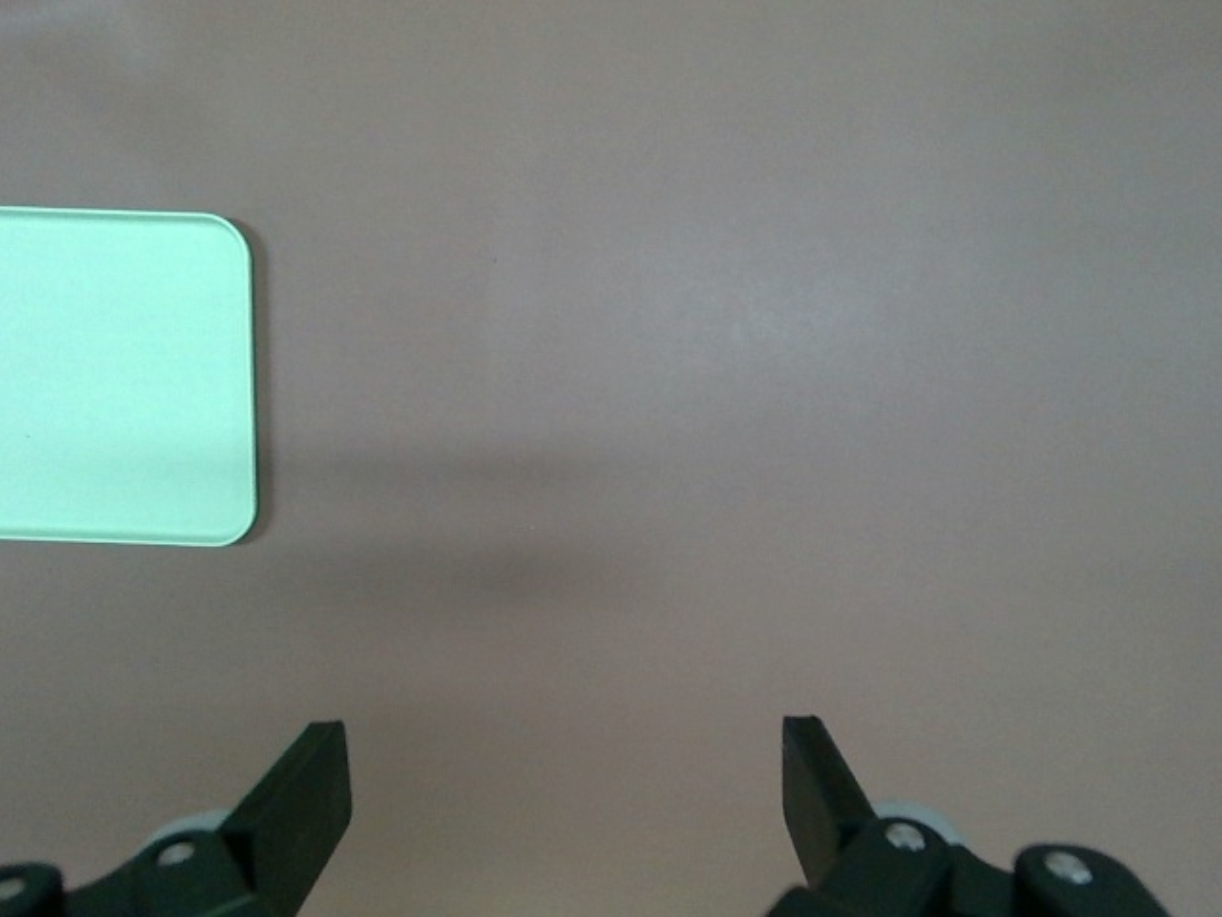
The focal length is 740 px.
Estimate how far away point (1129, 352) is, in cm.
58.3
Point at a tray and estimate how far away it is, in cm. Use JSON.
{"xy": [125, 306], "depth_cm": 58.9}
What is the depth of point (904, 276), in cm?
57.9
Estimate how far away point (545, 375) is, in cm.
59.3
